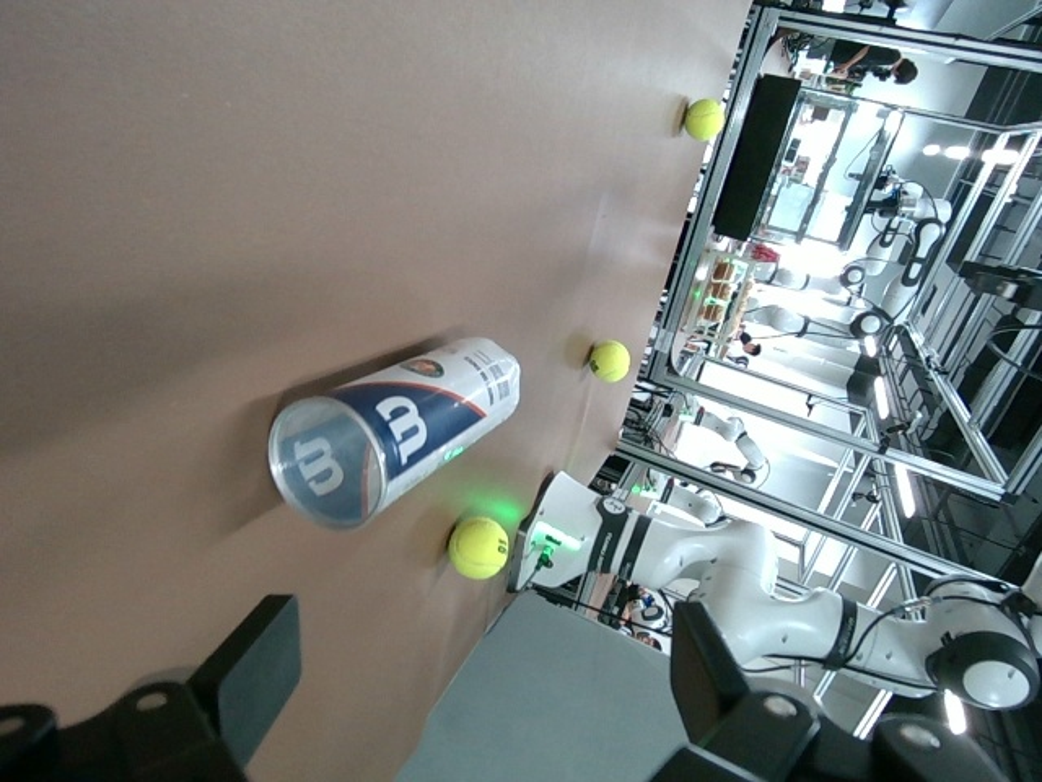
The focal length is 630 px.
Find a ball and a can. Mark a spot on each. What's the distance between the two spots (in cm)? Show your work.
Ball: at (479, 544), depth ≈ 67.9 cm
Can: at (349, 448), depth ≈ 34.6 cm
Difference in the image plane ≈ 13.8 cm
Depth difference = 67.9 - 34.6 = 33.3 cm
Distance = √(difference in the image plane² + depth difference²) = √(13.8² + 33.3²) = 36.0 cm
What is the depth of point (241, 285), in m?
0.294
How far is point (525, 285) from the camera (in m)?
0.649
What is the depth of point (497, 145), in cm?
48.5
